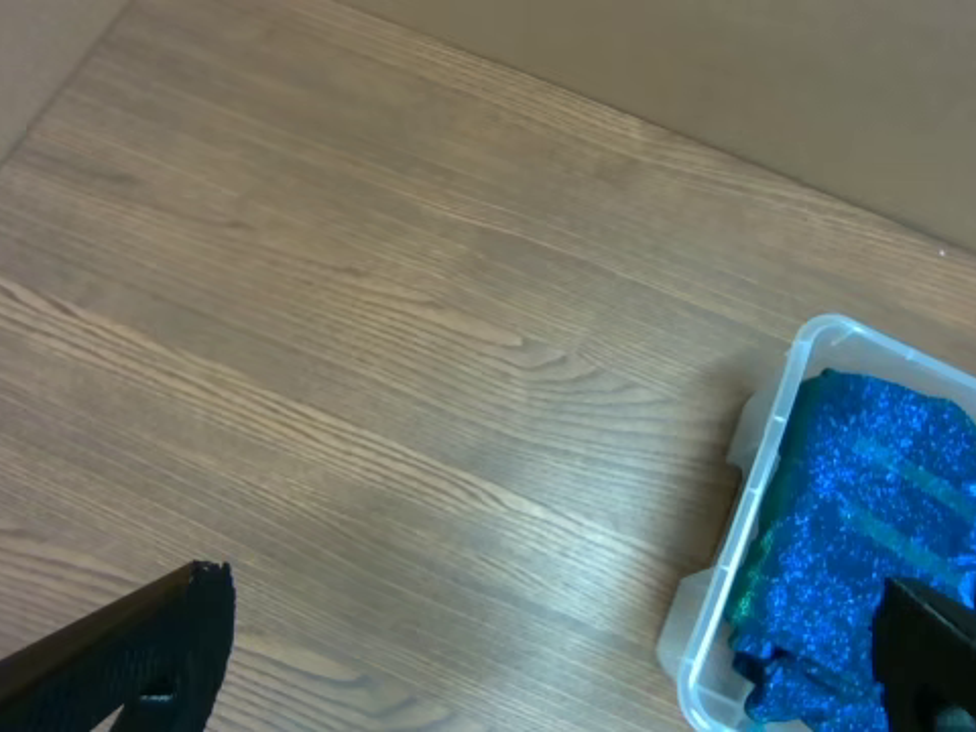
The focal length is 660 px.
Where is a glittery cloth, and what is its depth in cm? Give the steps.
Position in the image: (893, 486)
Edge pixels: (763, 530), (973, 600)
Size in pixels = √((973 − 763)² + (600 − 530)²) = 221 px
Actual size ≈ 14.5 cm
Depth = focal length × actual size ÷ size in pixels = 660 × 14.5 ÷ 221 = 43.3 cm
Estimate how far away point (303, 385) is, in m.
0.534
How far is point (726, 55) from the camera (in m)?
0.539
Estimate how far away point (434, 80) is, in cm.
63.2
